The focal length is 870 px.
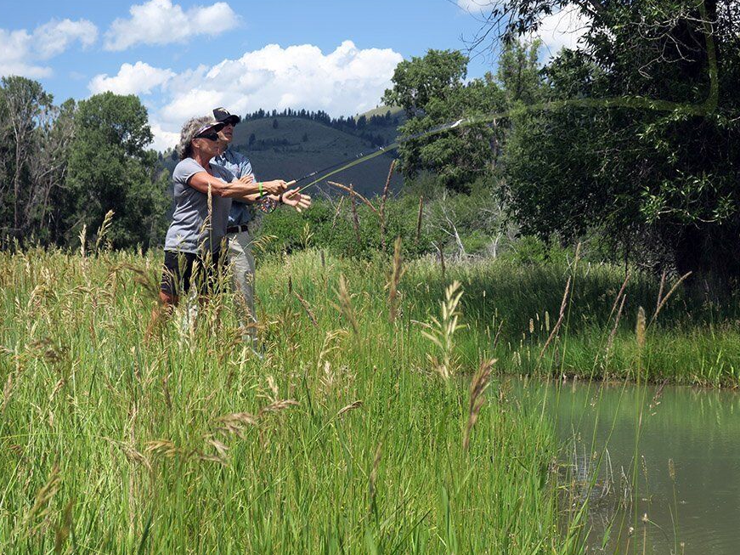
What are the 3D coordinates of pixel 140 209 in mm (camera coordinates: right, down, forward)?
(-16466, -4878, 61974)

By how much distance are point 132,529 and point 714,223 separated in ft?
34.9

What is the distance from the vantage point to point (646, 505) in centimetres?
466

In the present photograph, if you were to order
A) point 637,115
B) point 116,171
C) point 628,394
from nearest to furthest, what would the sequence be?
point 628,394
point 637,115
point 116,171

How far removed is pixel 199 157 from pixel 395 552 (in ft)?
14.1

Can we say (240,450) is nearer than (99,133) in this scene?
Yes

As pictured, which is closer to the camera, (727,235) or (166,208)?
(727,235)

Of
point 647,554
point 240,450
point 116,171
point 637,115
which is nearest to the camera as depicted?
point 240,450

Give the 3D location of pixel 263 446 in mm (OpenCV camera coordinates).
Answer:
(-300, 477, 2439)

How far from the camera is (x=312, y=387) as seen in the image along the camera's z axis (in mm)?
3350

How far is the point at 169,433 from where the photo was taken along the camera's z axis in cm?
268

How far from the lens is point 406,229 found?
908 inches

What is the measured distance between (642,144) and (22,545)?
9.49 m

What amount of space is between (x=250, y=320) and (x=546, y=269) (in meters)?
10.0

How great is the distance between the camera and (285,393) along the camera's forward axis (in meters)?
3.44

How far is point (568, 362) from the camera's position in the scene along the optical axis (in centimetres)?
993

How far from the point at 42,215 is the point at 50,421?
2138 inches

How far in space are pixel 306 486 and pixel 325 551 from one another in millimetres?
360

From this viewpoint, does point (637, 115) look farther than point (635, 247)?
No

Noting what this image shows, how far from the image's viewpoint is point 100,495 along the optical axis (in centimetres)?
251

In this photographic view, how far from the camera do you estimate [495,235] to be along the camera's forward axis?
25168mm

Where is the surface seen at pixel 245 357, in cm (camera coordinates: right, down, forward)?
(-47, 30, 326)

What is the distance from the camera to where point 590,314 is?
1105 cm
